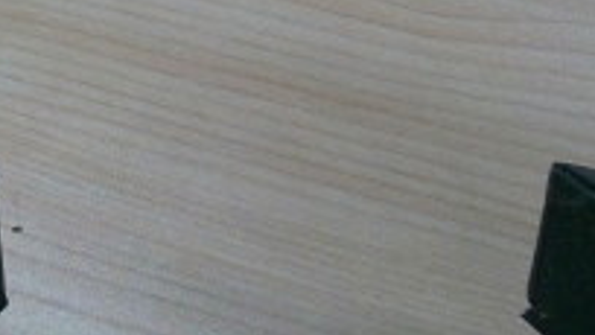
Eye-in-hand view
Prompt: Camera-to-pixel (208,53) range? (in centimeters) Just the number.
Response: 16.4

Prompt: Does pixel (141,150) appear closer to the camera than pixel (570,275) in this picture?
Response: no

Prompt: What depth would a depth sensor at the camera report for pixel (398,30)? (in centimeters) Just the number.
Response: 17.3

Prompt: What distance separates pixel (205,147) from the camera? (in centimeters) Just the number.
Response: 14.8

